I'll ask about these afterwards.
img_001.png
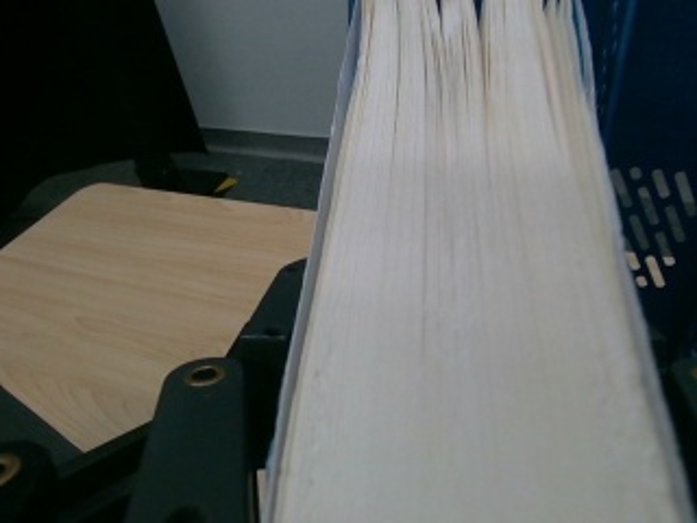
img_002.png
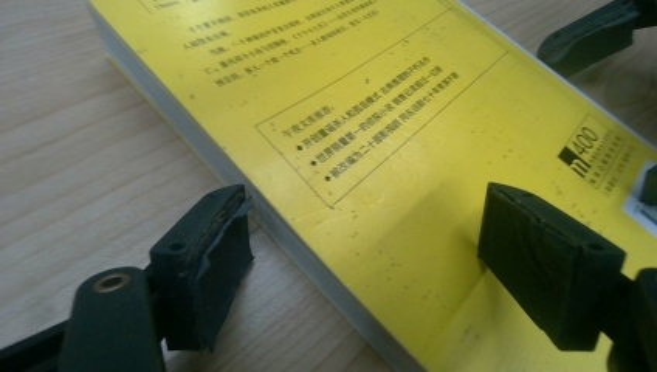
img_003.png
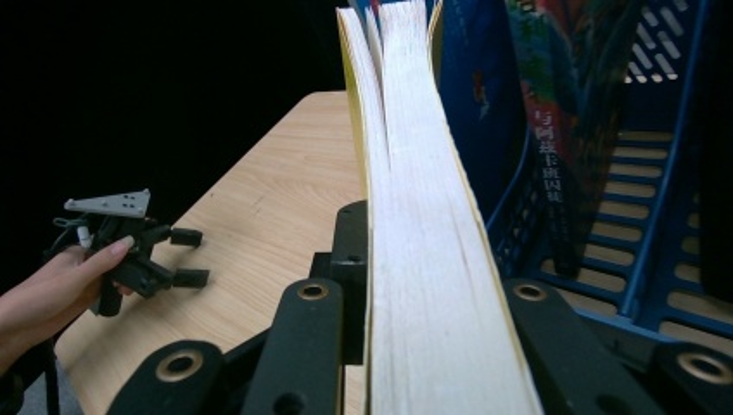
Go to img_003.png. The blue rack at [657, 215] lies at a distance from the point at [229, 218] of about 1.7 ft.
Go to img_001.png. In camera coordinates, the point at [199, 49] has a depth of 5.2 ft.
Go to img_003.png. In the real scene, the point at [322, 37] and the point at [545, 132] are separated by 5.1 ft, point to point.
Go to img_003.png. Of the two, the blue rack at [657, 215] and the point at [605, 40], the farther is the point at [605, 40].
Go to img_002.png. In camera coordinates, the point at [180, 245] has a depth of 0.2 ft.
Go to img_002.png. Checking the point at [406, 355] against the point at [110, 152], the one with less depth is the point at [406, 355].
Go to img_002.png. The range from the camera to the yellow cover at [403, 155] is 0.3 ft.
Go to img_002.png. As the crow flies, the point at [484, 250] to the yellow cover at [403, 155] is 0.1 ft.
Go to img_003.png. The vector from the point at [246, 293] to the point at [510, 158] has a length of 1.0 ft.
